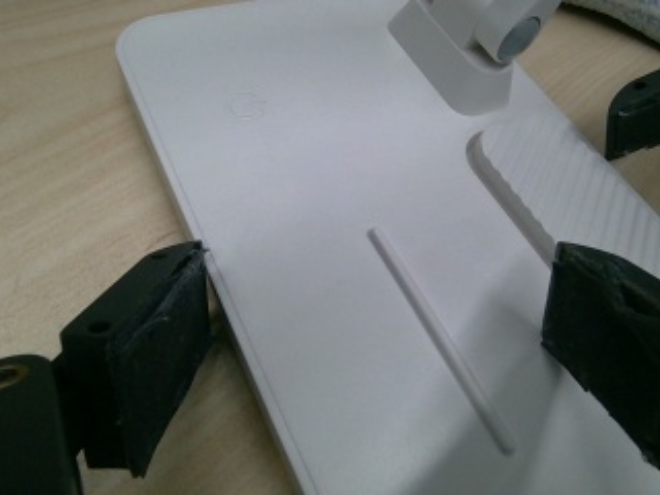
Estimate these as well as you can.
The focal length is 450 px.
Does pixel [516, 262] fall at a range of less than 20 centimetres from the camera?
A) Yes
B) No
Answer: A)
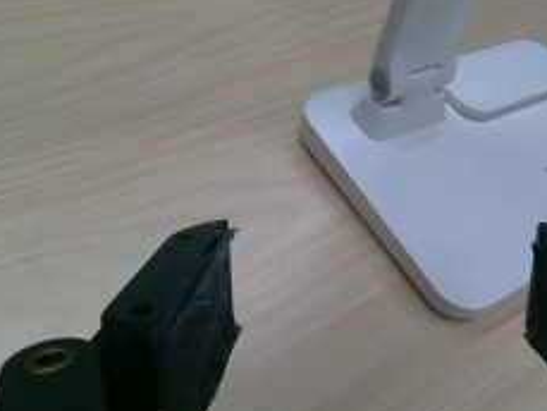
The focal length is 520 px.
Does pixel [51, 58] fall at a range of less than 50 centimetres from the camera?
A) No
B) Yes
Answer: B)
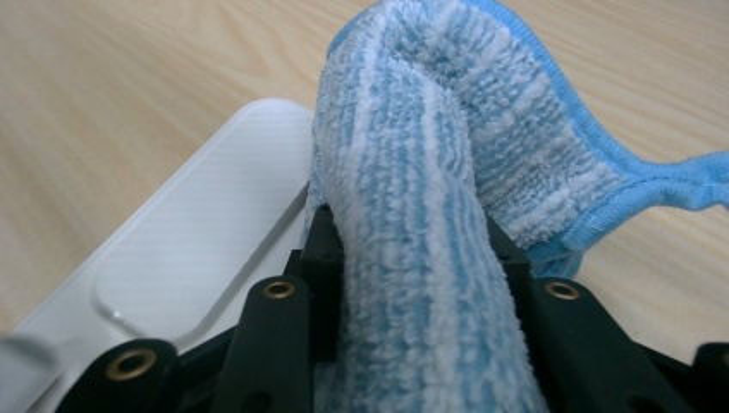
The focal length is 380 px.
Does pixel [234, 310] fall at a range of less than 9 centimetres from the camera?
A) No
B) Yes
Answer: A)
